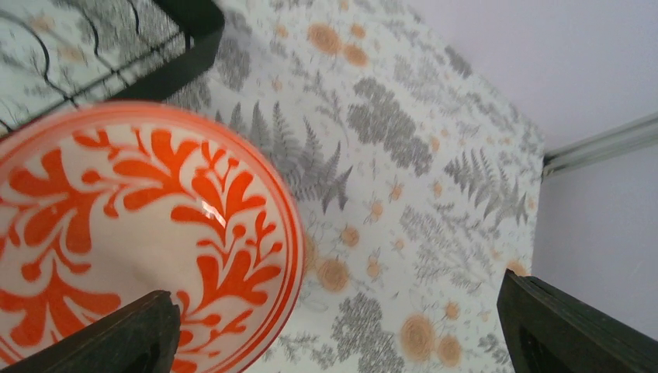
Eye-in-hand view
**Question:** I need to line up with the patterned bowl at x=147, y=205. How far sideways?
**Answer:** 3.6 inches left to line up with the patterned bowl.

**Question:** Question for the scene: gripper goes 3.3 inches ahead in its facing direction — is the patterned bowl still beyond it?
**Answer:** no

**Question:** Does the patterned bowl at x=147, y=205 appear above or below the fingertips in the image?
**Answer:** The patterned bowl at x=147, y=205 appears above the fingertips in the image.

